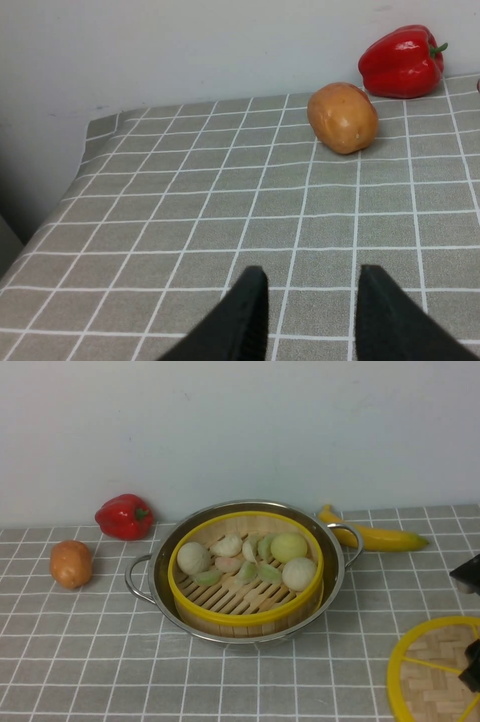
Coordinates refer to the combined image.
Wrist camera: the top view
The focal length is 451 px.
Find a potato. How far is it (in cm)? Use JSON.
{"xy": [342, 117], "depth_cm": 41.0}
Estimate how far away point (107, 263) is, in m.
0.37
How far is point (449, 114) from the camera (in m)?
0.47
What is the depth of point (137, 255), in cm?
37.2
